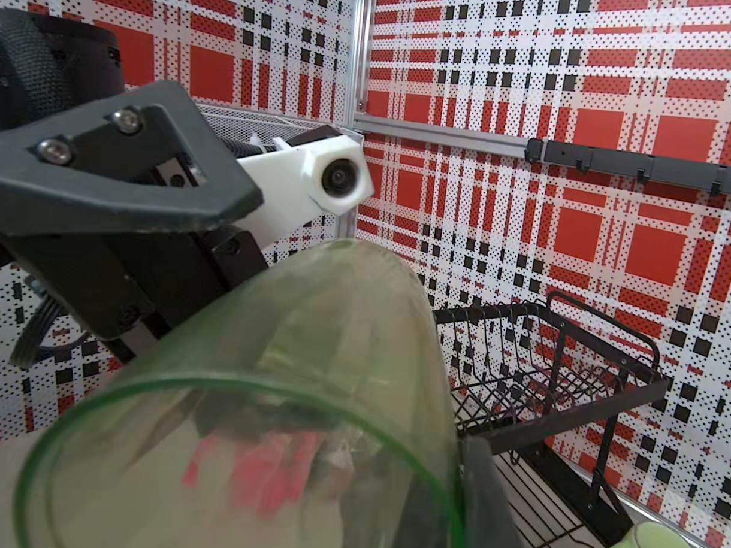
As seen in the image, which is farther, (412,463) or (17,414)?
(17,414)

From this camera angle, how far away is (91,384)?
2.481ft

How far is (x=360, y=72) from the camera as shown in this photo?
34.30 inches

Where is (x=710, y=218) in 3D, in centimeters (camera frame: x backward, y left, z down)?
(-44.1, -44.8, -6.6)

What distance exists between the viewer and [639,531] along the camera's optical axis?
353 millimetres

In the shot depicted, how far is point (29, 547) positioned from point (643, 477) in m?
0.73

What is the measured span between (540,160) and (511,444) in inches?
16.87

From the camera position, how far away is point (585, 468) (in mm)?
641

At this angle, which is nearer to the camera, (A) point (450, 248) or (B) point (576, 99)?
(B) point (576, 99)

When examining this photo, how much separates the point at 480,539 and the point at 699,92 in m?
0.60

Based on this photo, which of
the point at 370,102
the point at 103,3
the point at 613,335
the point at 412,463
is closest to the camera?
the point at 412,463

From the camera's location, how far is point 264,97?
78.8cm

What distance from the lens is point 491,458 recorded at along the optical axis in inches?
3.37

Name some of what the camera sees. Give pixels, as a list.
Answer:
- rack [618, 394]

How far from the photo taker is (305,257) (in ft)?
0.42

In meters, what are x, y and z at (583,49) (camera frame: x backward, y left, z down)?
(-0.528, -0.321, -0.311)

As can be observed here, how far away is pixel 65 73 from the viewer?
208 millimetres

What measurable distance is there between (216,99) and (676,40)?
71.2 centimetres
